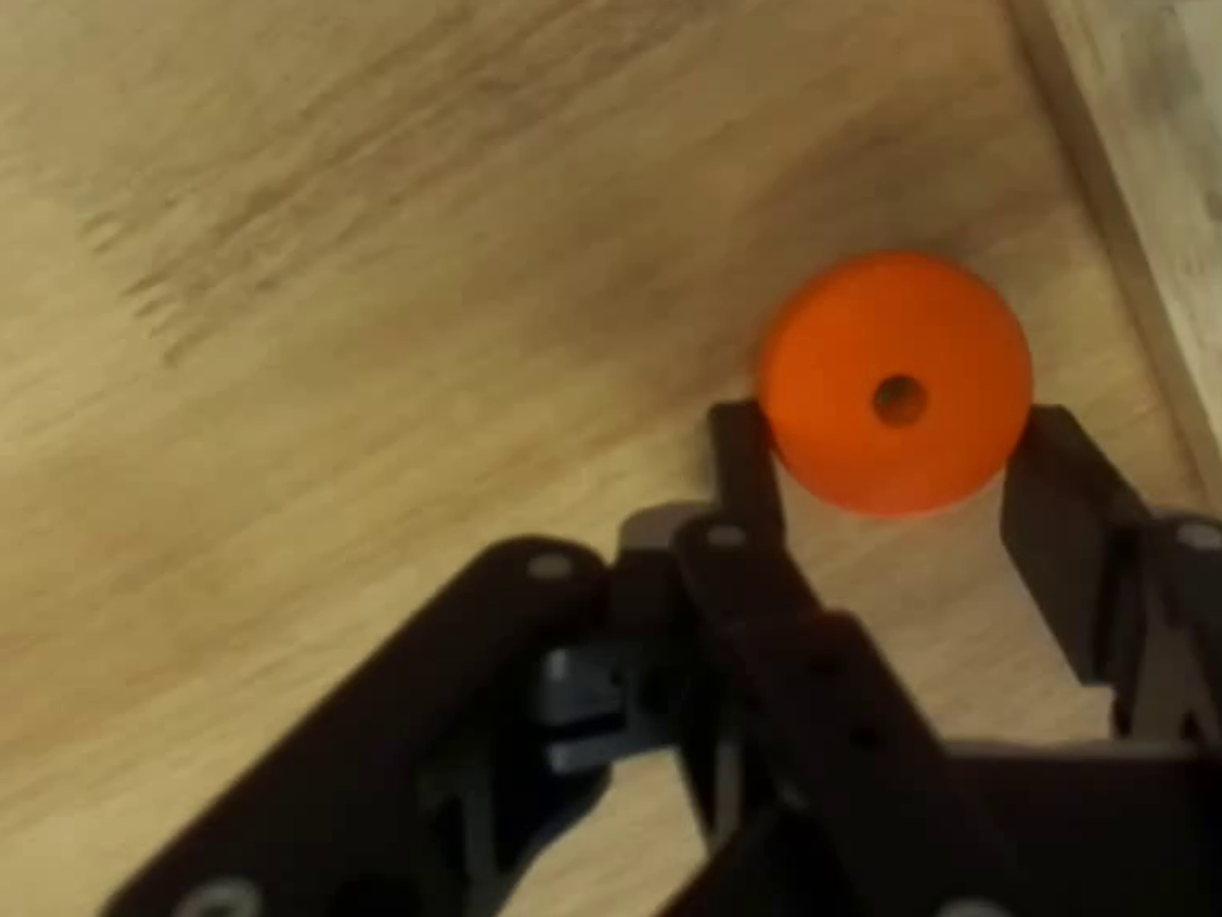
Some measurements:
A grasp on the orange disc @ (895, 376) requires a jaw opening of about 3.6 cm.
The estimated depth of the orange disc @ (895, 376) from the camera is 16.3 cm.
